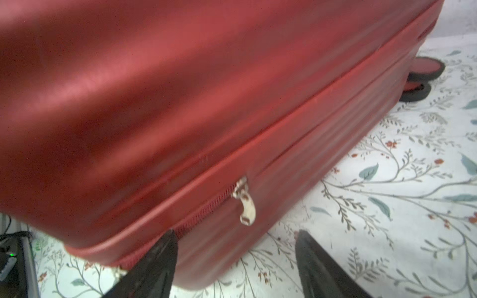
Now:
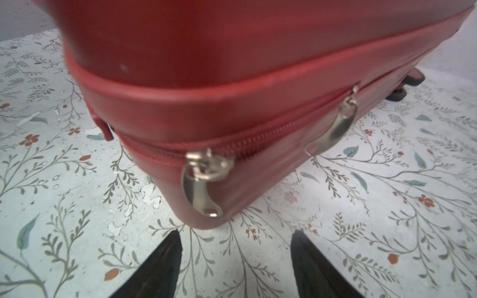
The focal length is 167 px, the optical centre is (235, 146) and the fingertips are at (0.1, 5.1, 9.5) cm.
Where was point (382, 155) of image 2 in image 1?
[412, 169]
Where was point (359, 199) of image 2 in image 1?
[379, 230]
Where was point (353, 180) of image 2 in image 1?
[371, 207]
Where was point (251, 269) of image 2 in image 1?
out of view
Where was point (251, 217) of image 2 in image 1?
[262, 260]
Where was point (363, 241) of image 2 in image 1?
[386, 280]
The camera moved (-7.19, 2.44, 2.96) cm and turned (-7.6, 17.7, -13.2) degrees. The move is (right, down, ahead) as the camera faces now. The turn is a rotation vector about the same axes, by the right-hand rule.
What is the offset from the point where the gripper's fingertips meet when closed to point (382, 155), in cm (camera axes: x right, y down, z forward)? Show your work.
In image 1: (412, 169)
Lens distortion: small
Without the rotation = (412, 169) rotated by (7.6, -17.7, 13.2) degrees = (321, 170)
Parallax in x = 321 - 382 = -61 px
Pixels from centre = 321 - 235 = 86 px
Depth = (focal length × move right - pixels from centre × move ahead) / parallax = (167 × (-7.19) - 86 × 2.96) / (-61) = (-1200.73 - 254.56) / (-61) = -1455.29 / (-61) = 23.9 cm
Right of the camera = (x - centre x) × depth / focal length = (382 - 235) × 23.9 / 167 = 21.0 cm
Down from the camera = (y - centre y) × depth / focal length = (155 - 146) × 23.9 / 167 = 1.3 cm
From the fingertips = (right, down, depth) - fingertips = (21.0, 1.3, 23.9) - (0.1, 5.1, 9.5) = (20.9, -3.8, 14.4) cm
Between the fingers? no
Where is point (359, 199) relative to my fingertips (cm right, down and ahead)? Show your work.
In image 1: (379, 230)
Lens distortion: small
Without the rotation = (379, 230) rotated by (7.6, -17.7, 13.2) degrees = (287, 212)
Parallax in x = 287 - 359 = -72 px
Pixels from centre = 287 - 235 = 52 px
Depth = (focal length × move right - pixels from centre × move ahead) / parallax = (167 × (-7.19) - 52 × 2.96) / (-72) = (-1200.73 - 153.92) / (-72) = -1354.65 / (-72) = 18.8 cm
Right of the camera ≈ 13.9 cm
Down from the camera ≈ 5.7 cm
From the fingertips = (right, down, depth) - fingertips = (13.9, 5.7, 18.8) - (0.1, 5.1, 9.5) = (13.8, 0.6, 9.3) cm
Between the fingers? no
